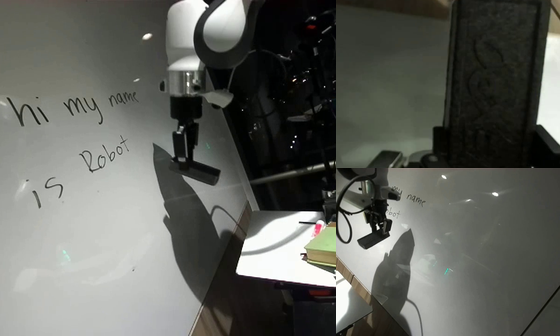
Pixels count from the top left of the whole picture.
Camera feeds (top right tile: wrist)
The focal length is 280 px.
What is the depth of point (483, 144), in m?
0.15
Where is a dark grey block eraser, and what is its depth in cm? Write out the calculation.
Pixel: (498, 72)
Edges: (446, 89), (539, 99)
Span in the image = √((539 - 446)² + (99 - 89)²) = 94 px
Real span ≈ 5.0 cm
Depth = focal length × real span / span in the image = 280 × 5.0 / 94 = 14.9 cm
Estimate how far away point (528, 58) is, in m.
0.15
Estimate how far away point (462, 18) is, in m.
0.14
